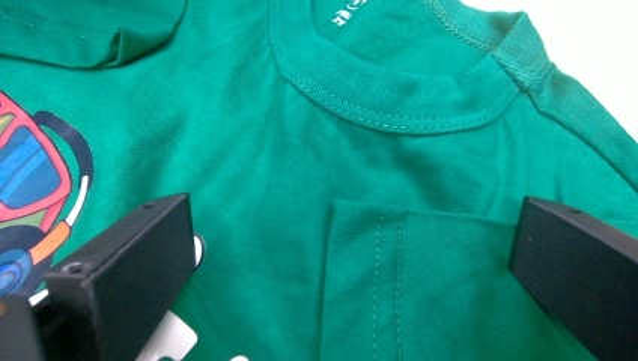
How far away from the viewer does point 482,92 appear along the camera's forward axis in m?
0.11

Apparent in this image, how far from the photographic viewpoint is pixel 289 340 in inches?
3.04

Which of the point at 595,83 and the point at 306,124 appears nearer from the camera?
the point at 306,124

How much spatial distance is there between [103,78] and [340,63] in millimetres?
83

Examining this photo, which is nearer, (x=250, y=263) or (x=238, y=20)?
(x=250, y=263)

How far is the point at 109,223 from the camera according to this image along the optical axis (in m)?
0.09

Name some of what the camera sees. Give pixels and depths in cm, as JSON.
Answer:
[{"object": "folded-in sleeve", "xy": [407, 294], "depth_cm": 8.1}, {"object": "collar", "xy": [390, 113], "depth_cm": 10.1}]

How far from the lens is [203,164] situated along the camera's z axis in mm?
95

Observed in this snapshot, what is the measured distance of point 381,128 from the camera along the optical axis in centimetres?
9.9

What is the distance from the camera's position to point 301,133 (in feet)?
0.33

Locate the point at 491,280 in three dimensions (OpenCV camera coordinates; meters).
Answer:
(0.043, 0.025, 0.082)

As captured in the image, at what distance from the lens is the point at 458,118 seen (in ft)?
0.33

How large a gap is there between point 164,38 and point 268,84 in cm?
4.9

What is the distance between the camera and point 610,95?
116 mm

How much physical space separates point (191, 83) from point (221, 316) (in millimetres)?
76

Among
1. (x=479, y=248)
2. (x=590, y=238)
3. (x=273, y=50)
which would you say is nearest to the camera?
(x=590, y=238)

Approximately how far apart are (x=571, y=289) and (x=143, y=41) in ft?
0.49

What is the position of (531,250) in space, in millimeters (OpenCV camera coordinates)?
(51, 17, 78)
